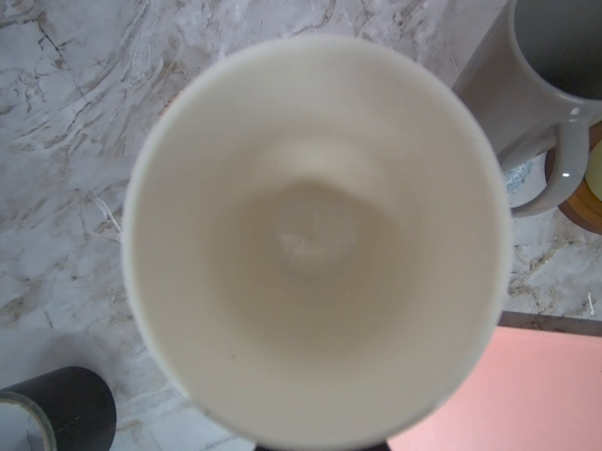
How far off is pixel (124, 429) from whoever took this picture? Its depth is about 9.0 inches.
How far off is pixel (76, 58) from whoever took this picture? Its depth is about 11.9 inches.
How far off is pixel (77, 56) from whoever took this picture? Its depth is about 11.9 inches.
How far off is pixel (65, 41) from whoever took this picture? Its depth is about 12.1 inches.
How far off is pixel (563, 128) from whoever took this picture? Its depth is about 4.8 inches.
